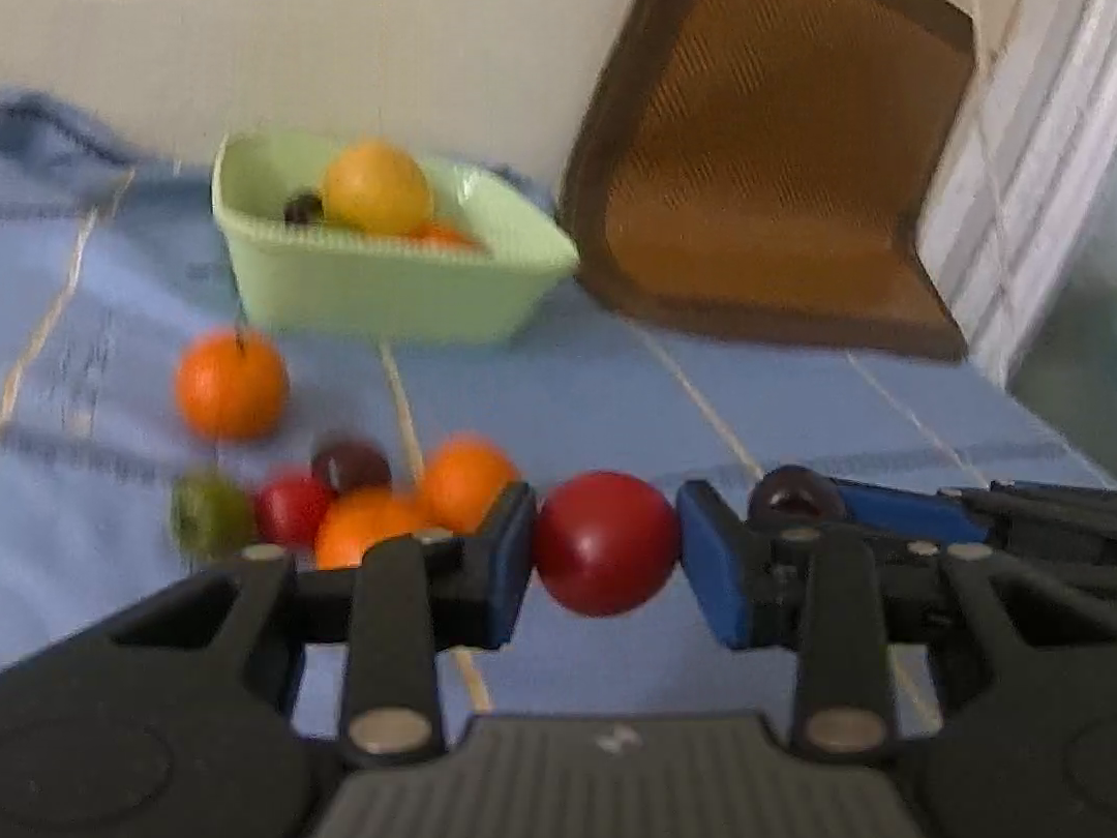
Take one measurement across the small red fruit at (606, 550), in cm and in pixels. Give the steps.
Actual span ≈ 2.9 cm
Edges: (606, 471), (606, 617)
Span in the image = 617 - 471 = 146 px
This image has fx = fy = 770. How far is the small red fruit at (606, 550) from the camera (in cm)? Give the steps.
Depth = focal length · actual span / span in the image = 770 · 2.9 / 146 = 15.3 cm
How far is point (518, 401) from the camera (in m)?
0.332
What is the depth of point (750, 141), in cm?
55.8
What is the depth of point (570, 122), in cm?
51.4
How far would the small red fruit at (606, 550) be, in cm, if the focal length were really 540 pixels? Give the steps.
Depth = focal length · actual span / span in the image = 540 · 2.9 / 146 = 10.7 cm
